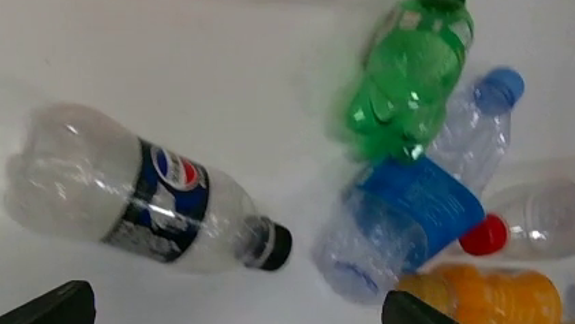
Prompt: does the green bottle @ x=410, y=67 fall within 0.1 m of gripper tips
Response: No

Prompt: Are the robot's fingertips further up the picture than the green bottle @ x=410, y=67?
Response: No

